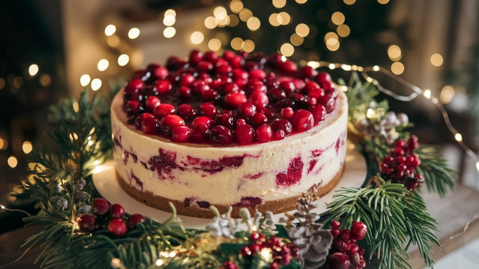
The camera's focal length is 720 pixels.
Q1. Is the cranberry topping farther from the camera than the decorative garland? Return a boolean.
A1. true

Q2. Now find how far the decorative garland at (x=244, y=238) is from the cranberry swirl cheesecake at (x=228, y=133).
A2. 10.1cm

Q3. pixel (x=226, y=74) vs the white cake plate, which is further away
A3. pixel (x=226, y=74)

Q4. From where this photo was taken, how far away is the graham cracker crust?
A4. 69.5cm

